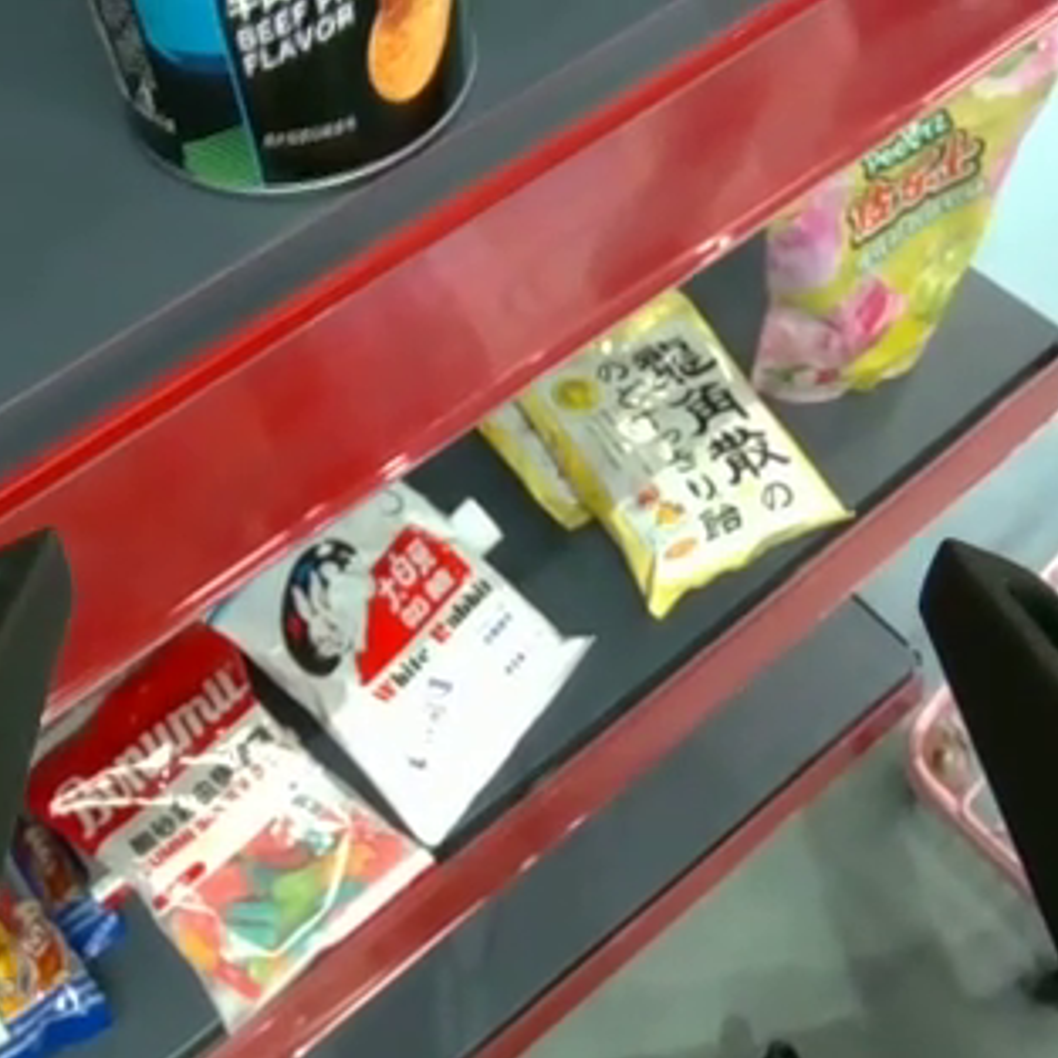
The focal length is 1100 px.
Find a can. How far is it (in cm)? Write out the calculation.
Location: (292, 92)
Edges: (123, 94), (464, 94)
Apparent size = 464 - 123 = 341 px
Actual size: about 6.0 cm
Distance from the camera = focal length * actual size / apparent size = 1100 * 6.0 / 341 = 19.4 cm
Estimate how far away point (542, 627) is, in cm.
59.5
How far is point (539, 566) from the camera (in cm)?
62.5
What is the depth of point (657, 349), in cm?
66.3
